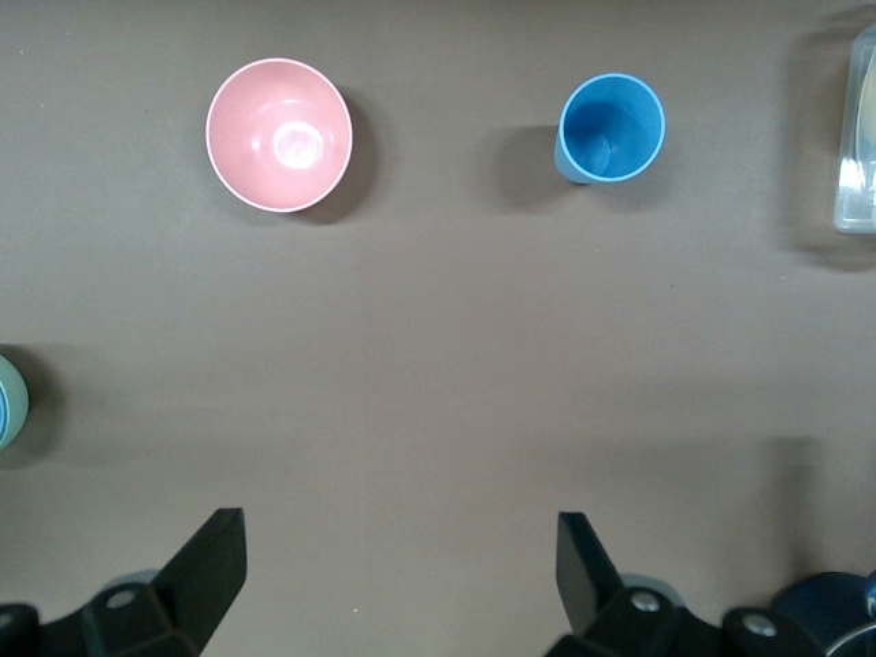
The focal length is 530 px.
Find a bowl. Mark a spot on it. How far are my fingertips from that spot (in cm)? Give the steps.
Where the fingertips would meet: pixel (406, 523), depth ~ 16.4 cm
Bowl: pixel (278, 117), depth ~ 51.3 cm
Ahead = object depth - fingertip depth = 51.3 - 16.4 = 34.9 cm
Right of the fingertips ~ -14.8 cm
Down from the fingertips ~ -26.8 cm
Straight-line distance = sqrt(ahead**2 + right**2 + down**2) = sqrt(34.9**2 + (-14.8)**2 + (-26.8)**2) = 46.4 cm
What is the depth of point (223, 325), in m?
0.558
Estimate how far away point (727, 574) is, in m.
0.572
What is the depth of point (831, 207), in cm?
51.9
